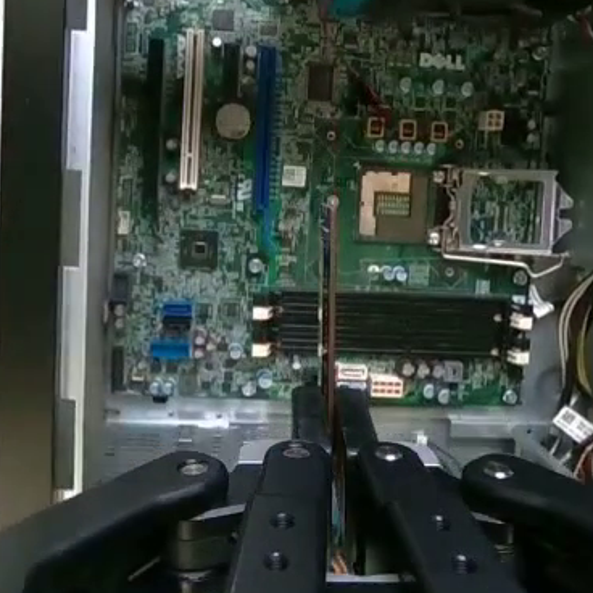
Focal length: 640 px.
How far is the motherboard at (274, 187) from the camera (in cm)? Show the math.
Physical span ~ 24.7 cm
Edges: (114, 182), (541, 198)
Span in the image = sqrt((541 - 114)**2 + (198 - 182)**2) = 427 px
Depth = focal length * physical span / span in the image = 640 * 24.7 / 427 = 37.0 cm
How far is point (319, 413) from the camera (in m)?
0.150
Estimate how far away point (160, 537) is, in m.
0.102
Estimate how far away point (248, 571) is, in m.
0.078
